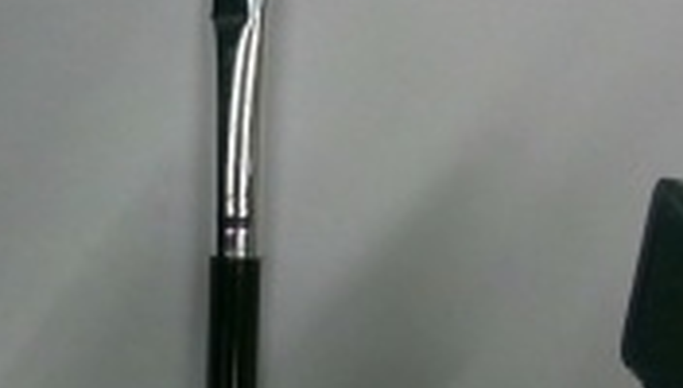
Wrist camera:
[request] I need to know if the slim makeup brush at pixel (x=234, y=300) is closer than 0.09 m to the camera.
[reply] no
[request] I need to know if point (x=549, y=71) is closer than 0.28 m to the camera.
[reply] yes
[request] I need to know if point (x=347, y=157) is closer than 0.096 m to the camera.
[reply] no
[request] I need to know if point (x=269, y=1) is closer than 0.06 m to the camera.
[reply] no
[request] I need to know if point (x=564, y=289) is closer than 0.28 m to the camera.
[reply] yes
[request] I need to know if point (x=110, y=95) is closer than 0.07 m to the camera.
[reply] no
